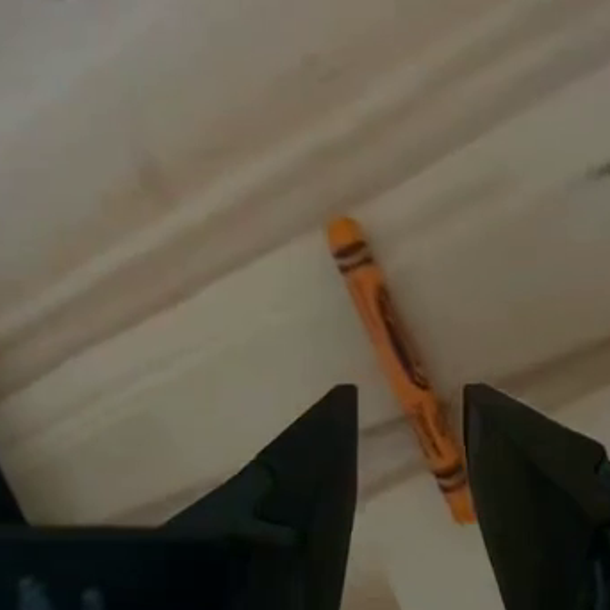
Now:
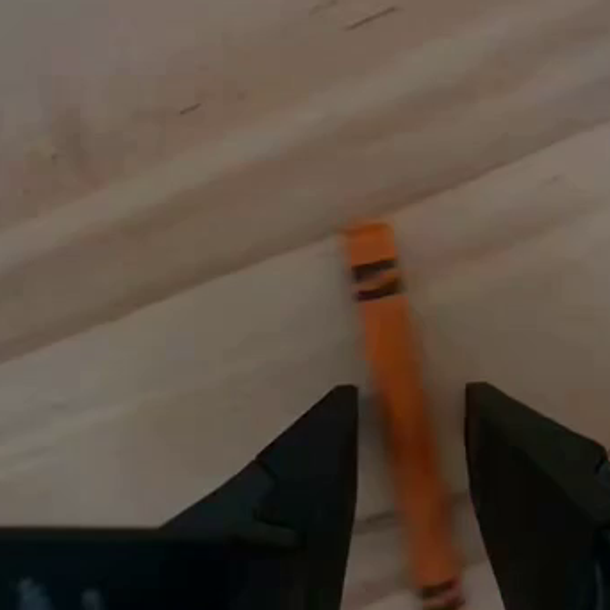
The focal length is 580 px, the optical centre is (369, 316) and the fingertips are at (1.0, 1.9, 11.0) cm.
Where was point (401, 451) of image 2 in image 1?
[393, 371]
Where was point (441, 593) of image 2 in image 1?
[451, 475]
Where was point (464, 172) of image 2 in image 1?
[409, 169]
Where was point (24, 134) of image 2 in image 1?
[119, 176]
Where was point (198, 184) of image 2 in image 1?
[231, 200]
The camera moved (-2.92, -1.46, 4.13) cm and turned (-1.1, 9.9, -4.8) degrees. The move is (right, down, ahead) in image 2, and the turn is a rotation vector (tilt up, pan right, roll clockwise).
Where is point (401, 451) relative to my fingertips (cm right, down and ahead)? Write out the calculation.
Match in image 1: (393, 371)
Lens distortion: small
With the camera's turn undone = (393, 371) rotated by (1.1, -9.9, 4.8) degrees = (288, 358)
Parallax in x = 288 − 401 = -113 px
Pixels from centre = 288 − 369 = -81 px
Depth = (focal length × move right − pixels from centre × move ahead) / parallax = (580 × (-2.92) − (-81) × 4.13) / (-113) = (-1693.6 − (-334.53)) / (-113) = -1359.07 / (-113) = 12.0 cm
Right of the camera = (x − centre x) × depth / focal length = (401 − 369) × 12.0 / 580 = 0.7 cm
Down from the camera = (y − centre y) × depth / focal length = (451 − 316) × 12.0 / 580 = 2.8 cm
Offset = (right, down, depth) − fingertips = (0.7, 2.8, 12.0) − (1.0, 1.9, 11.0) = (-0.3, 0.9, 1.0) cm
Between the fingers? maybe
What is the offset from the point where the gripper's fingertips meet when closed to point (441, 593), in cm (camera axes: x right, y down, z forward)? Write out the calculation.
Match in image 1: (451, 475)
Lens distortion: small
With the camera's turn undone = (451, 475) rotated by (1.1, -9.9, 4.8) degrees = (337, 464)
Parallax in y = 464 − 593 = -129 px
Pixels from centre = 464 − 316 = 148 px
Depth = (focal length × move down − pixels from centre × move ahead) / parallax = (580 × (-1.46) − 148 × 4.13) / (-129) = (-846.8 − 611.24) / (-129) = -1458.04 / (-129) = 11.3 cm
Right of the camera = (x − centre x) × depth / focal length = (441 − 369) × 11.3 / 580 = 1.4 cm
Down from the camera = (y − centre y) × depth / focal length = (593 − 316) × 11.3 / 580 = 5.4 cm
Offset = (right, down, depth) − fingertips = (1.4, 5.4, 11.3) − (1.0, 1.9, 11.0) = (0.4, 3.5, 0.3) cm
Between the fingers? no
